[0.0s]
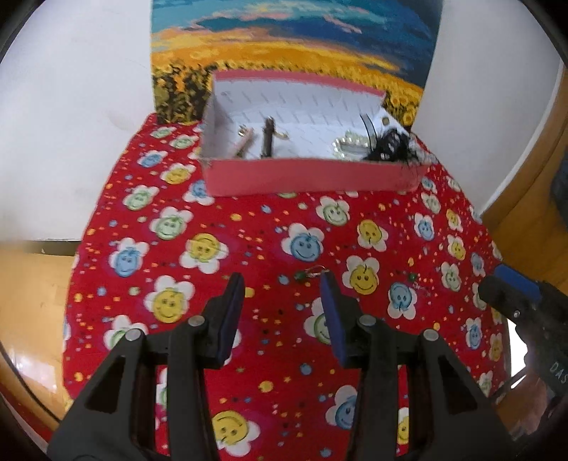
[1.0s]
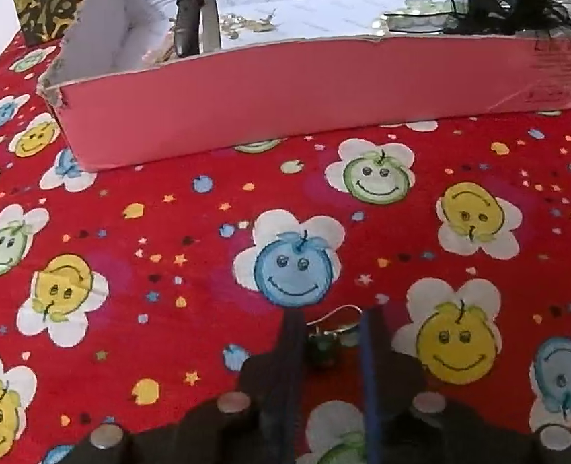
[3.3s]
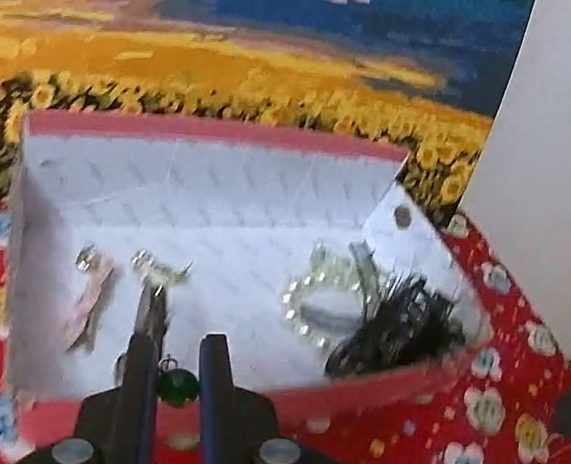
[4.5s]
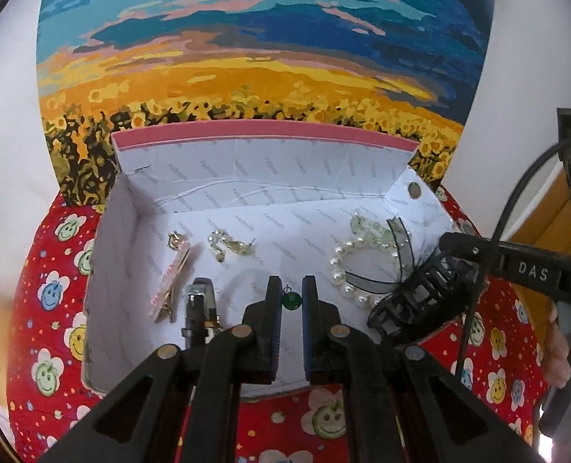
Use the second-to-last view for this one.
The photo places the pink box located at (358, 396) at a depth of 26.3 cm.
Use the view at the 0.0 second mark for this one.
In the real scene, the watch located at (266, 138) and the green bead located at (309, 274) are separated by 12.7 cm, point to point.
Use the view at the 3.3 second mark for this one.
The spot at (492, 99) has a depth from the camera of 42.3 cm.
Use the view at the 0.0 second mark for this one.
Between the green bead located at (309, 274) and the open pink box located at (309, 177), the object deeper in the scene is the open pink box.
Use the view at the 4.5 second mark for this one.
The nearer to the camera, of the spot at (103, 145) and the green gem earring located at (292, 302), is the green gem earring located at (292, 302).
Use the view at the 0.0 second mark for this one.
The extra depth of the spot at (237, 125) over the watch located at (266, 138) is 11.4 cm.
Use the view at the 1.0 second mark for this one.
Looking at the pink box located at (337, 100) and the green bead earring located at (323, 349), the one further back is the pink box.
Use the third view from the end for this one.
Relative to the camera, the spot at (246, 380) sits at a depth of 8.8 cm.
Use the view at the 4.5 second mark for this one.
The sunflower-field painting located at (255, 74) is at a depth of 16.3 cm.
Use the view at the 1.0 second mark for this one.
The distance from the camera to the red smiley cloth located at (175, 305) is 13.4 cm.
